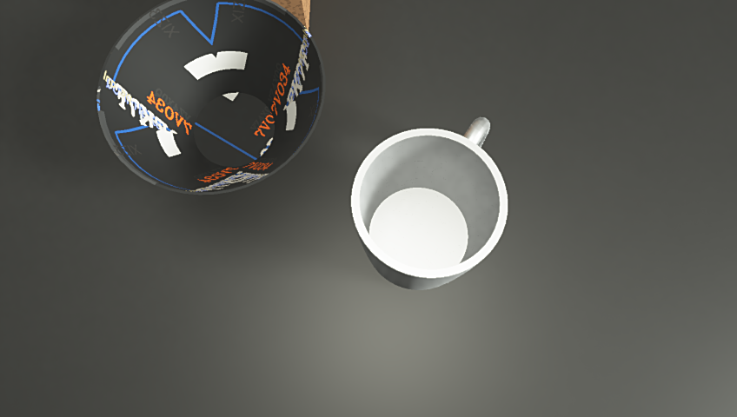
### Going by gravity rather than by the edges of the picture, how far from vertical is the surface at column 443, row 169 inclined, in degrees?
5 deg

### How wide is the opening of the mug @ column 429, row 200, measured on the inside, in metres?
0.074m

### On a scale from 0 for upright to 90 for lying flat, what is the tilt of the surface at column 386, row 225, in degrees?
90 deg

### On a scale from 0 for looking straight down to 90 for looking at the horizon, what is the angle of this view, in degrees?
16 deg

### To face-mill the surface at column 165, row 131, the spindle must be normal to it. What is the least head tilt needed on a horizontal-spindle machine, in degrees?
35 deg

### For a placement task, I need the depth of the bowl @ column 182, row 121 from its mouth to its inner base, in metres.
0.062m

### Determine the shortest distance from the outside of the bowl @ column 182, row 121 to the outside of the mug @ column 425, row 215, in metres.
0.038m

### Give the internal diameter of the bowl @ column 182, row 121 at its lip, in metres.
0.132m

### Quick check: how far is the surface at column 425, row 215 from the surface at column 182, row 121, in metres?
0.177m

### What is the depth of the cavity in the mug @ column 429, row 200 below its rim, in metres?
0.075m

